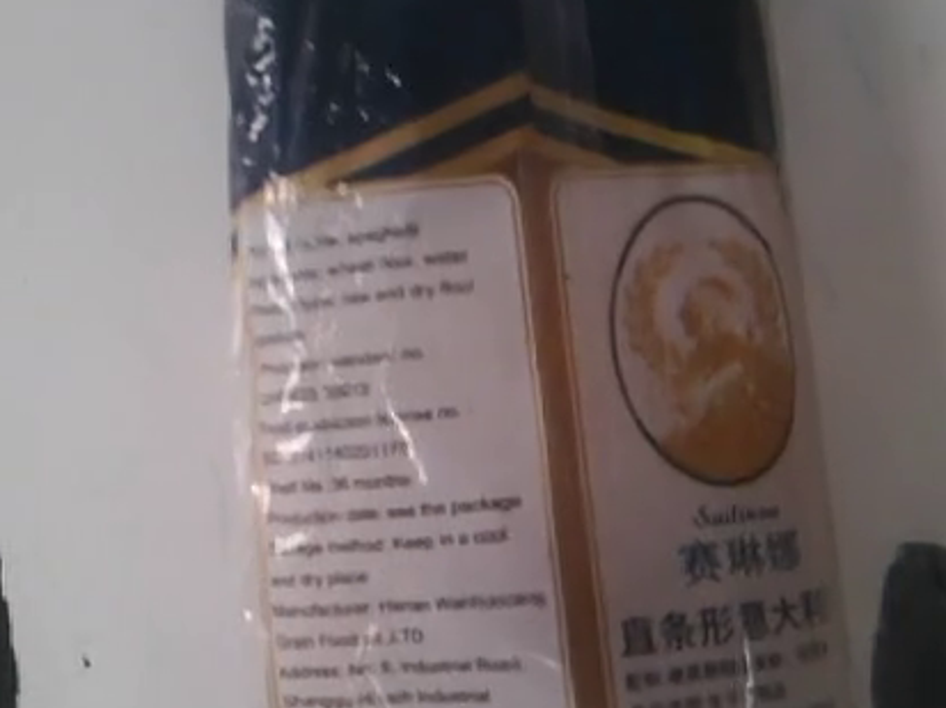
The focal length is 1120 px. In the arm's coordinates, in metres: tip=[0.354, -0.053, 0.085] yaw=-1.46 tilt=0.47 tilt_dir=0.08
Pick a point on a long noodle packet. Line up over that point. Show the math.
Long noodle packet: at (546, 610)
Spot straight below the gripper: (441, 583)
Gap right in the picture ≈ 0.015 m
Gap up in the picture ≈ -0.004 m
Picture right, in the arm's axes = (cos(yaw), sin(yaw)) = (cos(-1.46), sin(-1.46)) = (0.111, -0.994)
Picture up, in the arm's axes = (-sin(yaw), cos(yaw)) = (0.994, 0.111)
Move = gap right · picture right + gap up · picture up = 0.015 · (0.111, -0.994) + (-0.004) · (0.994, 0.111) = (-0.002, -0.015) m
Target = tip + move = (0.354, -0.053) + (-0.002, -0.015) = (0.352, -0.068) m
Length of the move = √((-0.002)² + (-0.015)²) = 0.015 m
Lined up already (within 0.02 m)? 0.015 < 0.02, so yes
